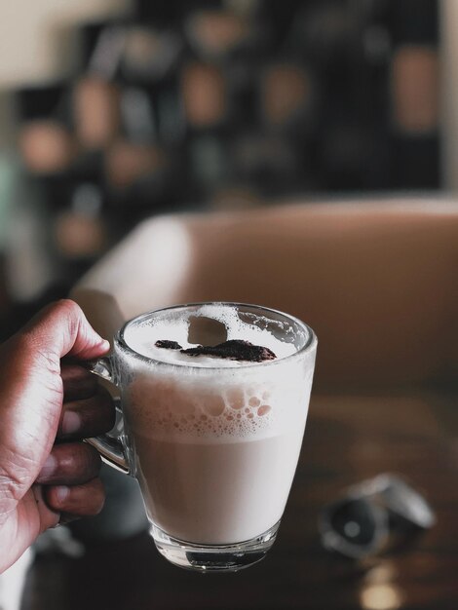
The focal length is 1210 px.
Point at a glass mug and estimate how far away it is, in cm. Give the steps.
Location: (210, 428)
Edges: (210, 303), (210, 570)
Size in the image = 570 - 303 = 267 px
Real size ~ 10.9 cm
Depth = focal length * real size / size in the image = 1210 * 10.9 / 267 = 49.4 cm
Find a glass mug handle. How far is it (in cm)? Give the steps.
Location: (108, 440)
Edges: (100, 358), (116, 469)
Size in the image = sqrt((116 - 100)**2 + (469 - 358)**2) = 112 px
Real size ~ 4.9 cm
Depth = focal length * real size / size in the image = 1210 * 4.9 / 112 = 52.9 cm
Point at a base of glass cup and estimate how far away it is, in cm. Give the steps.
Location: (213, 552)
Edges: (159, 552), (268, 550)
Size in the image = sqrt((268 - 159)**2 + (552 - 550)**2) = 109 px
Real size ~ 4.6 cm
Depth = focal length * real size / size in the image = 1210 * 4.6 / 109 = 51.1 cm
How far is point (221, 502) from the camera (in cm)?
49.4
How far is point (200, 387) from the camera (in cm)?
46.8
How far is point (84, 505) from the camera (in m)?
0.554
